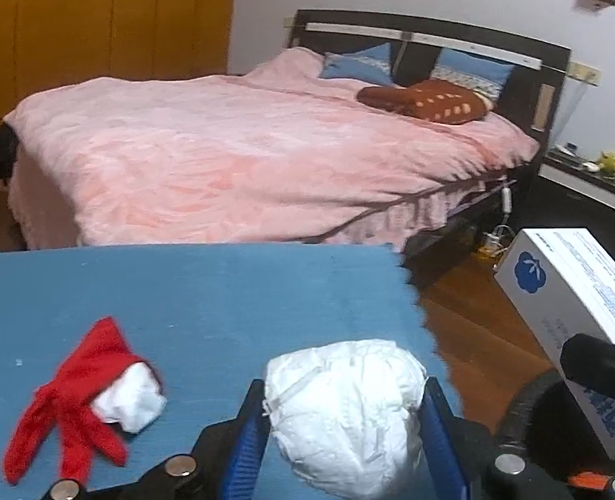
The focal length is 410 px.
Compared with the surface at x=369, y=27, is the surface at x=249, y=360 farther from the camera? no
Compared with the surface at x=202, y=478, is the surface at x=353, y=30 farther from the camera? yes
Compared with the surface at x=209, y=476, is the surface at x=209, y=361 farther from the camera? yes
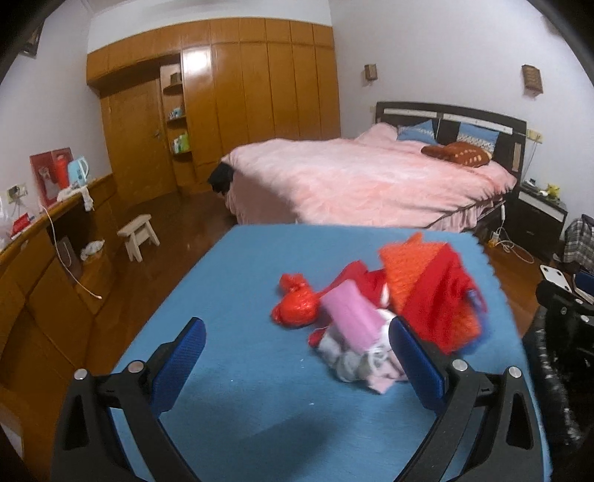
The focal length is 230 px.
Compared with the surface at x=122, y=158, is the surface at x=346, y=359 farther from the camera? no
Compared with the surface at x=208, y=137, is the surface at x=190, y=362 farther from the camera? no
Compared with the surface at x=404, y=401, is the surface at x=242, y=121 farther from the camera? yes
